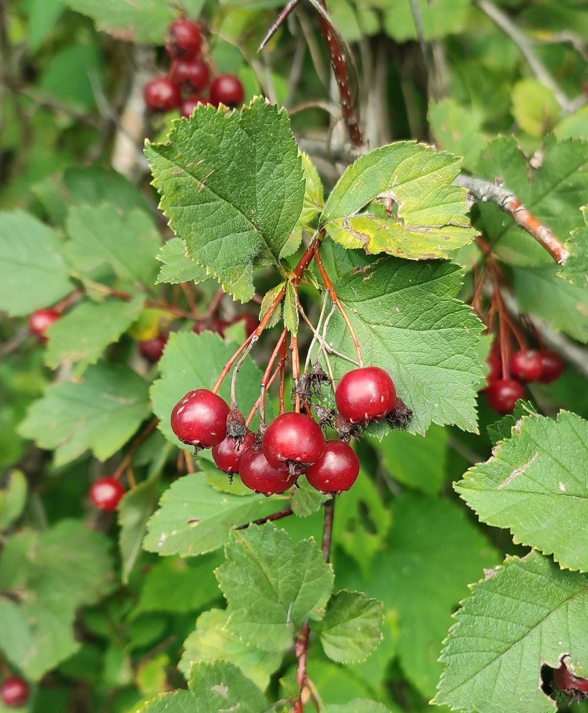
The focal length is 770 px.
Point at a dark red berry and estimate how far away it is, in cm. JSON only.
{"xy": [201, 418], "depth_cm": 14.8}
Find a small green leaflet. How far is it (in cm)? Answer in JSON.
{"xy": [231, 190], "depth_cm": 14.7}
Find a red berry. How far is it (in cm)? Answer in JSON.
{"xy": [293, 442], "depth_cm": 14.0}
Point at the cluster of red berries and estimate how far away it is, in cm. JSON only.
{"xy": [286, 435], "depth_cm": 14.0}
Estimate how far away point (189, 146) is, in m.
0.14
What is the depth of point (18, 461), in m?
0.35
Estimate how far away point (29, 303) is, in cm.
25.5
